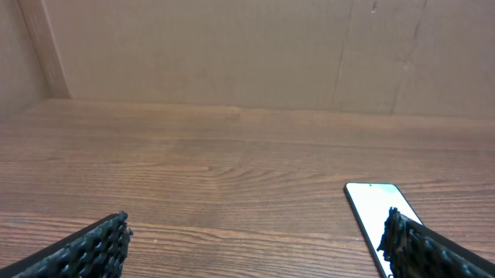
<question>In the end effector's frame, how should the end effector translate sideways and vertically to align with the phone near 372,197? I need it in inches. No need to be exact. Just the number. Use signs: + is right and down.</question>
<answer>(7, 6)</answer>
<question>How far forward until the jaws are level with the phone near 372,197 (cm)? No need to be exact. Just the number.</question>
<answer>20</answer>
